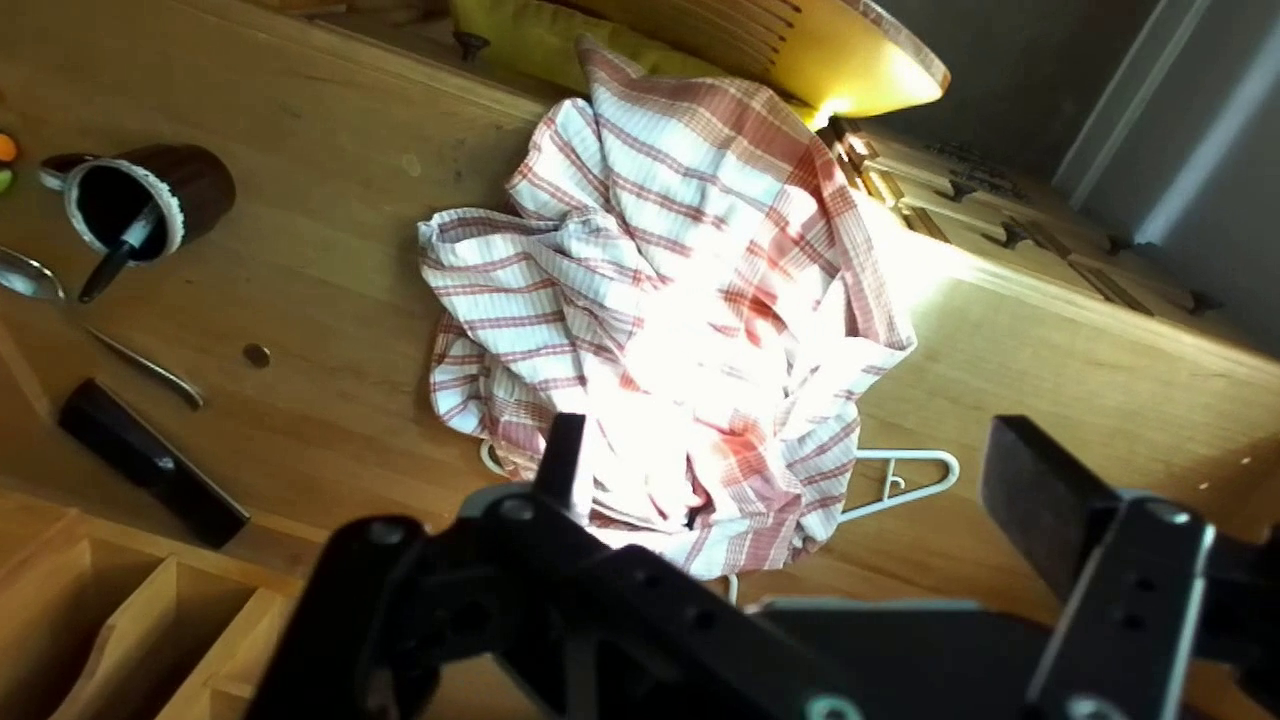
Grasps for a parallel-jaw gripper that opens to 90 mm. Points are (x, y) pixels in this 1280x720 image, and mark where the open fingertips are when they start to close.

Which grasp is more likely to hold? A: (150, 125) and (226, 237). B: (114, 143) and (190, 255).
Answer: B

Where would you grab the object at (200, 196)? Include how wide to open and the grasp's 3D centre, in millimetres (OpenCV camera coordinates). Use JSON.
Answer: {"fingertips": [[100, 144], [178, 263]], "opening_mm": 90, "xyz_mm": [-357, -111, 520]}

